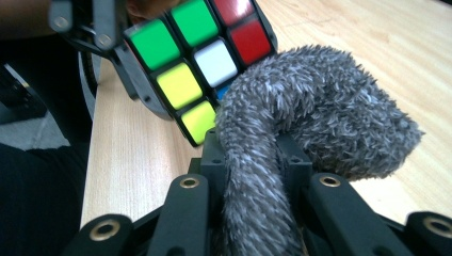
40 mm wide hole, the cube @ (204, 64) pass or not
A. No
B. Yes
B. Yes
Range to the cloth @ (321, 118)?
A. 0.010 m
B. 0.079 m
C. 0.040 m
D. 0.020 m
B. 0.079 m
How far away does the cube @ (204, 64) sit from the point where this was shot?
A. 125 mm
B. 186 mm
A. 125 mm
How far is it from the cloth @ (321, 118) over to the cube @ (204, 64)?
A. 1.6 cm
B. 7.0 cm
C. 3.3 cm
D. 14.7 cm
B. 7.0 cm
